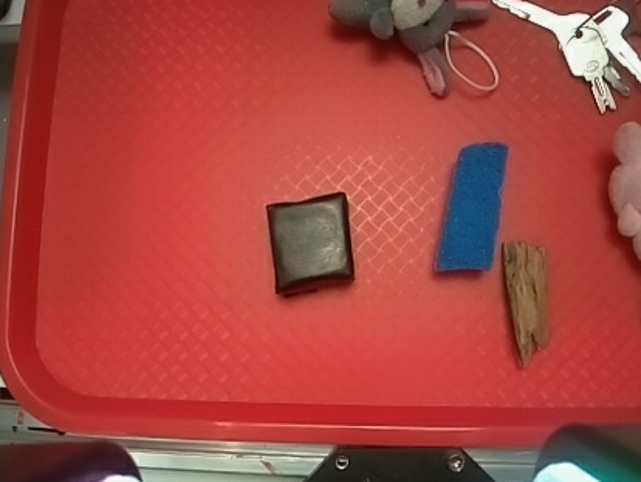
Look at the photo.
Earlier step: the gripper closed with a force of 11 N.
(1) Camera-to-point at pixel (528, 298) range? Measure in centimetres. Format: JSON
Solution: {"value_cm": 26}
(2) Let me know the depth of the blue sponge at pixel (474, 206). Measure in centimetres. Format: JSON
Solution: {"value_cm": 27}
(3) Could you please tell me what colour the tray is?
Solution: The tray is red.
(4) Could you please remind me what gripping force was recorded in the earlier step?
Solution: It was 11 N.
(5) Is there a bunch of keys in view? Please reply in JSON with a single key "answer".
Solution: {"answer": "yes"}
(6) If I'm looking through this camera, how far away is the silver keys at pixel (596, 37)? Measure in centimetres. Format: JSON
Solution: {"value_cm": 29}
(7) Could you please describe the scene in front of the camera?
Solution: Several small items are spread out on a tray with a raised rim, including a dark square block, a flat strip of spongy material and a rough piece of wood. A soft toy and some keys are near the top, and a soft-looking pink object is partly visible at the right edge. Parts of the gripper show along the bottom of the view.
